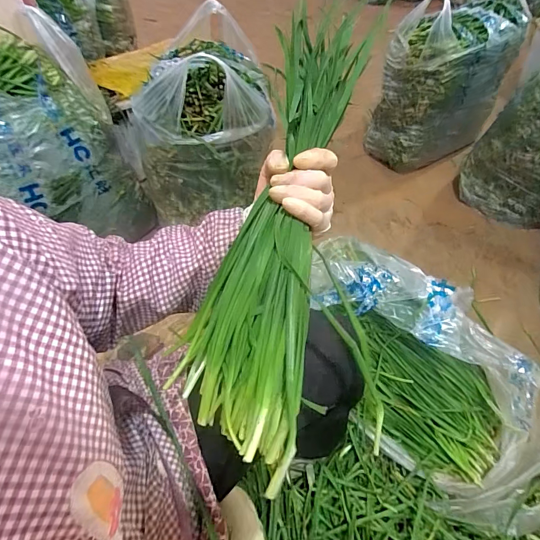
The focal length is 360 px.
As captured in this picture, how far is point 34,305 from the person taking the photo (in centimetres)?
23.0

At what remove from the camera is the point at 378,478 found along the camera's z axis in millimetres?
689

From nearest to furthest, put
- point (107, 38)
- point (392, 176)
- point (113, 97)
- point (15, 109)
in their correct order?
point (15, 109), point (113, 97), point (392, 176), point (107, 38)

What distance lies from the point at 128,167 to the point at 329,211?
89.3cm

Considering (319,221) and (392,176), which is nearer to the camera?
(319,221)

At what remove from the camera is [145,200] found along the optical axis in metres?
1.222

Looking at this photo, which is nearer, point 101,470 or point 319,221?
point 101,470

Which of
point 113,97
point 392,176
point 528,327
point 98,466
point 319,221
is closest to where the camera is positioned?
point 98,466

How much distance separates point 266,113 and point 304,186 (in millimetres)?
619

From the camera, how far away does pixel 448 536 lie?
2.135ft

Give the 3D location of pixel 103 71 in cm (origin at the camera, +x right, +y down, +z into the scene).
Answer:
(-64.0, -76.9, 134.1)

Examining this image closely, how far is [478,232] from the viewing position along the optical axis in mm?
1278

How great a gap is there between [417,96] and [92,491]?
4.759 feet

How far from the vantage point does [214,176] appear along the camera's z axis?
0.911 m

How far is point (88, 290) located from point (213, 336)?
0.403 ft

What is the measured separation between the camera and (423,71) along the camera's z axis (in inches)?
47.20

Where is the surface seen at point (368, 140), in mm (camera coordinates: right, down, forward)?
(446, -586, 1563)

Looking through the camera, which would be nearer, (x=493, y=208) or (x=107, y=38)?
(x=493, y=208)

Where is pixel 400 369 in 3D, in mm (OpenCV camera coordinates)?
(283, 210, 795)

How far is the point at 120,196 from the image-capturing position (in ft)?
3.562

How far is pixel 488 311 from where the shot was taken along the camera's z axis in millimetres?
1096

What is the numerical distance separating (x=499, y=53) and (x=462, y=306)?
1.040 m

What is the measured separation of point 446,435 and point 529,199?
0.932 meters
